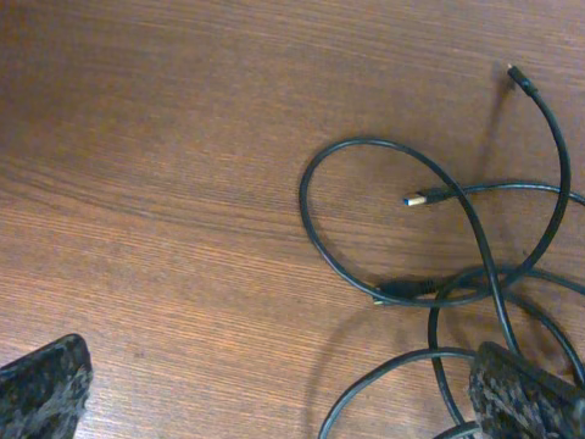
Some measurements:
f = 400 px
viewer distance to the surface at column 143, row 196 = 30.2 cm
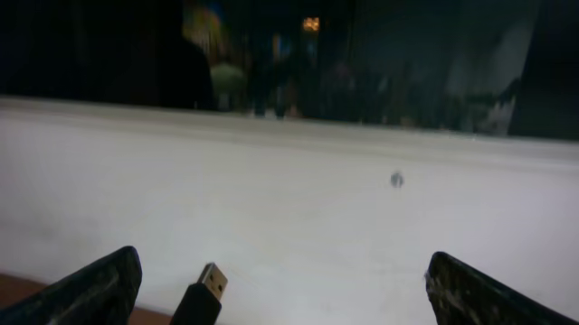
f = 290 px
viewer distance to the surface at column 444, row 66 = 38.9 cm
